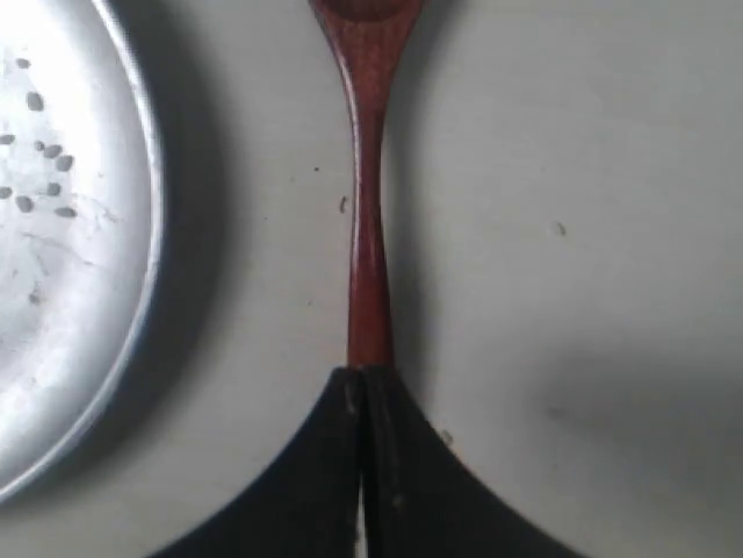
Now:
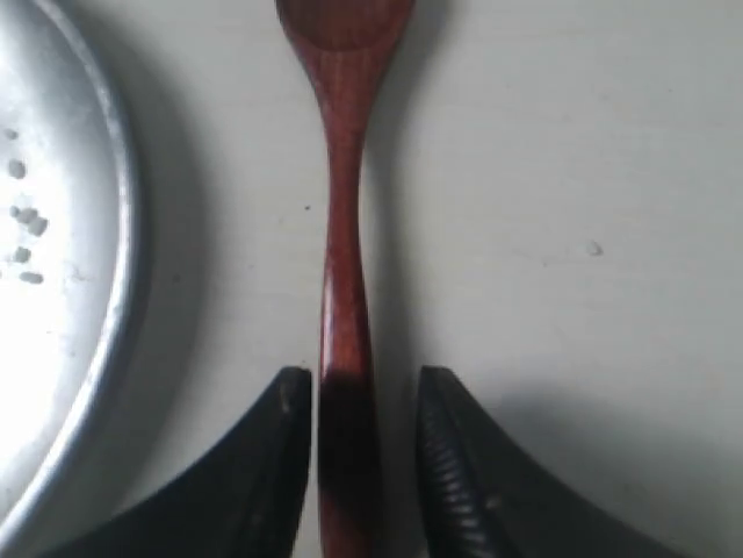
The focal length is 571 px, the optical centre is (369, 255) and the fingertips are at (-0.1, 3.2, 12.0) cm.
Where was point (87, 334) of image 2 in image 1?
[125, 271]
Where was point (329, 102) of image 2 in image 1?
[352, 80]
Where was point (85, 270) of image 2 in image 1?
[115, 212]
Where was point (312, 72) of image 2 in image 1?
[337, 46]
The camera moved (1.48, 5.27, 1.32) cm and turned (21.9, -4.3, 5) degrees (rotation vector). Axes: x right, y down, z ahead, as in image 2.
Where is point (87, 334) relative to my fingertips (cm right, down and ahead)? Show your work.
Same point in image 1: (125, 271)
Lens distortion: small
With the camera's turn undone = (125, 271) rotated by (-21.9, 4.3, -5) degrees = (166, 521)
Parallax in y = 521 - 334 = 187 px
Pixels from centre = 521 - 255 = 266 px
Depth = (focal length * move down - pixels from centre * move ahead) / parallax = (571 * 5.27 - 266 * 1.32) / 187 = (3009.17 - 351.12) / 187 = 2658.05 / 187 = 14.2 cm
Right of the camera = (x - centre x) * depth / focal length = (87 - 369) * 14.2 / 571 = -7.0 cm
Down from the camera = (y - centre y) * depth / focal length = (334 - 255) * 14.2 / 571 = 2.0 cm
Offset = (right, down, depth) - fingertips = (-7.0, 2.0, 14.2) - (-0.1, 3.2, 12.0) = (-6.9, -1.2, 2.2) cm
Would the fingertips close on that exact spot? no
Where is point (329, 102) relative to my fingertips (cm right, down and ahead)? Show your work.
Same point in image 1: (352, 80)
Lens distortion: small
With the camera's turn undone = (352, 80) rotated by (-21.9, 4.3, -5) degrees = (390, 304)
Parallax in y = 304 - 102 = 202 px
Pixels from centre = 304 - 255 = 49 px
Depth = (focal length * move down - pixels from centre * move ahead) / parallax = (571 * 5.27 - 49 * 1.32) / 202 = (3009.17 - 64.68) / 202 = 2944.49 / 202 = 14.6 cm
Right of the camera = (x - centre x) * depth / focal length = (329 - 369) * 14.6 / 571 = -1.0 cm
Down from the camera = (y - centre y) * depth / focal length = (102 - 255) * 14.6 / 571 = -3.9 cm
Offset = (right, down, depth) - fingertips = (-1.0, -3.9, 14.6) - (-0.1, 3.2, 12.0) = (-0.9, -7.1, 2.6) cm
Would the fingertips close on that exact spot? no
